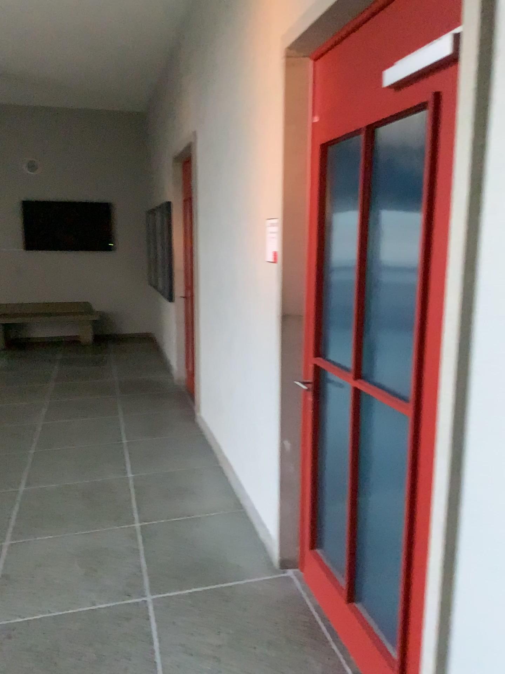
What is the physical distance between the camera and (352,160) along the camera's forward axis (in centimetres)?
241

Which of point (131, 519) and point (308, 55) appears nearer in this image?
point (308, 55)

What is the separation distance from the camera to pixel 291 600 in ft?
8.23

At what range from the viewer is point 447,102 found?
1.43 meters

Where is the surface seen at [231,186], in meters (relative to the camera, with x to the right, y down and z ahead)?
(-0.13, -0.93, 3.65)

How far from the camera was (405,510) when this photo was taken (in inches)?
70.9

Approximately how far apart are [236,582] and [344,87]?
2.20m

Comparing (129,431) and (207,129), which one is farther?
(129,431)

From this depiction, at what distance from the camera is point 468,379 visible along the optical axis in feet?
4.25

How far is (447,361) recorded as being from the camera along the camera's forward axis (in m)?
1.41

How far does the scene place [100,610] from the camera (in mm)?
2428

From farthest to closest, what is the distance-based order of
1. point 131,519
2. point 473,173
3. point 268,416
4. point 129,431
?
point 129,431 → point 131,519 → point 268,416 → point 473,173

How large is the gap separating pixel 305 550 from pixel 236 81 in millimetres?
2679

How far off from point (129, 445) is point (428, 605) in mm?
3189

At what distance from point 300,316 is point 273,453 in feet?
2.72

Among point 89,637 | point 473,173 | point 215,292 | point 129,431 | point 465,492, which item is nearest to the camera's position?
point 473,173

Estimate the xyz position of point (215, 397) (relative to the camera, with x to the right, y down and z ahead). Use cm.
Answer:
(-28, 53, 436)

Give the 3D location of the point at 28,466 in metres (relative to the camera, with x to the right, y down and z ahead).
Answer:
(-1.58, 0.97, 3.96)

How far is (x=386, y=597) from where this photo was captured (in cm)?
239

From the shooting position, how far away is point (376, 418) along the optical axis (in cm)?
196

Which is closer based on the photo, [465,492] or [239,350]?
[465,492]

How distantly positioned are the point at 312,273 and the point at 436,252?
0.95 metres

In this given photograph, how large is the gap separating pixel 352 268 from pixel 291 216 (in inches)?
15.8
